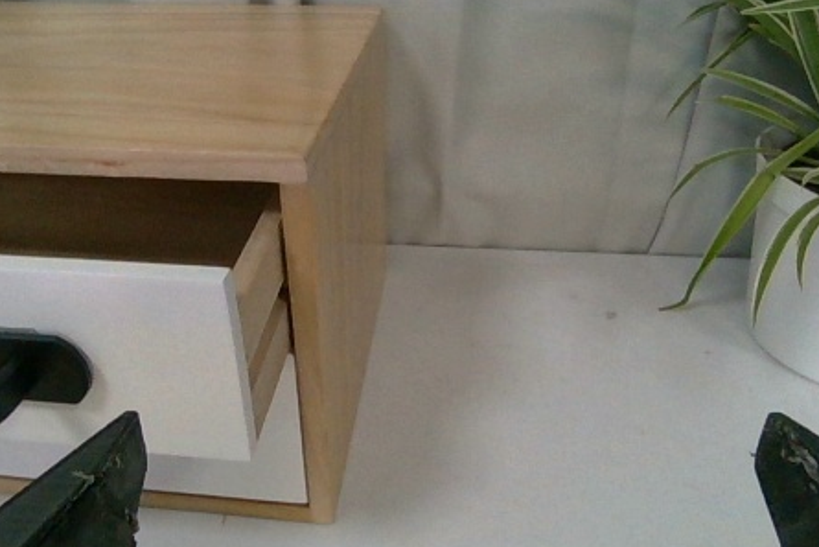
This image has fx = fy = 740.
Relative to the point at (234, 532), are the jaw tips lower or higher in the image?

higher

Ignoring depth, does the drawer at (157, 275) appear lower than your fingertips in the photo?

no

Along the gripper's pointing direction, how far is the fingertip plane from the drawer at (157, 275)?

12.0 centimetres

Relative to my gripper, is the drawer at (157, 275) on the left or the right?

left

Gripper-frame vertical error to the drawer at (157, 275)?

4.7 centimetres down

